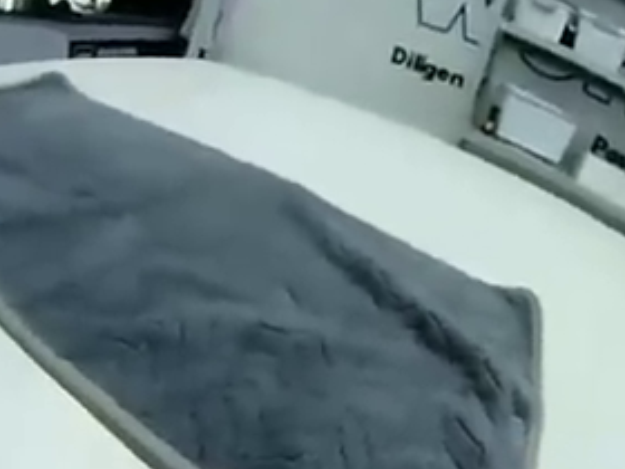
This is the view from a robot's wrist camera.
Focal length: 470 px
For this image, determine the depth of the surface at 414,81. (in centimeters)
273.0 centimeters
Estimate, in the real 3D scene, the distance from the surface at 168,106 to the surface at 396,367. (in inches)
22.5 inches
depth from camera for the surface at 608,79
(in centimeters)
177.0 centimeters
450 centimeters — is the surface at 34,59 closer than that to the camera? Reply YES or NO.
YES
